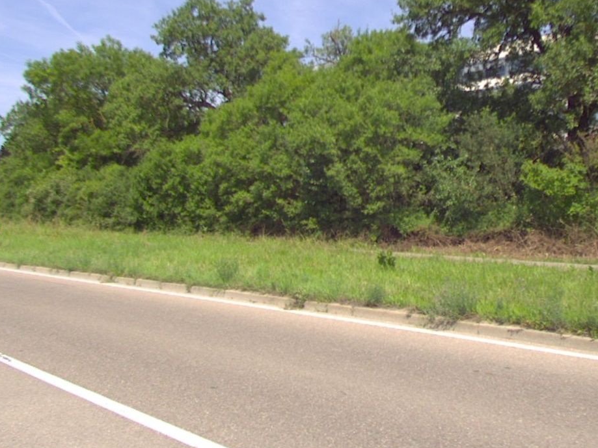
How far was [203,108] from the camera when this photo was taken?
109 ft

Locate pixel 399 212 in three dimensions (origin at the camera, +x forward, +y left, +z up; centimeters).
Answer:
(1744, -274, 31)

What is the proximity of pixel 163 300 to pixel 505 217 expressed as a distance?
28.7 feet

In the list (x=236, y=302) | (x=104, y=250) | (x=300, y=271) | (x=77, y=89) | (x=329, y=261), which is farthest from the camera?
(x=77, y=89)

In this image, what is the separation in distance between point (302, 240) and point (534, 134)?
7519mm

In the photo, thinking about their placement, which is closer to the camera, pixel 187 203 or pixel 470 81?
pixel 470 81

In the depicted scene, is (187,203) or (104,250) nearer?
(104,250)

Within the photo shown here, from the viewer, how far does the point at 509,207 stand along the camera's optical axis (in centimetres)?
1580

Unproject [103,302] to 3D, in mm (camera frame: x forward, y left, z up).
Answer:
(11181, 3198, -1259)

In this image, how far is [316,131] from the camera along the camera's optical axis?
708 inches

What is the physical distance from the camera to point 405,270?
34.9 feet

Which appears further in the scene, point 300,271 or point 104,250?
point 104,250

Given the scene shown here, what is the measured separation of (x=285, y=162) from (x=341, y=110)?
111 inches

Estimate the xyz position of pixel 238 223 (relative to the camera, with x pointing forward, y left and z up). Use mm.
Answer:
(23097, 2070, 29)

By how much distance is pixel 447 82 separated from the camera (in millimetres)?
19887

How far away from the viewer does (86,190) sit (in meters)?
32.9

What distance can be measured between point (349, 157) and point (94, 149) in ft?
86.0

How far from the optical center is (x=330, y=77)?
23596 mm

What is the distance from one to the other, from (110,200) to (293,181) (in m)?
13.6

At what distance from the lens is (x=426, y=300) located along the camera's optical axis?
8.29m

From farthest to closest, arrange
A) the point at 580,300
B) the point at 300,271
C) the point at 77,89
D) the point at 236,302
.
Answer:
the point at 77,89, the point at 300,271, the point at 236,302, the point at 580,300

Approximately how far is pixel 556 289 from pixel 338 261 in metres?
5.10

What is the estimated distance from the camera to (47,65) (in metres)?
40.4
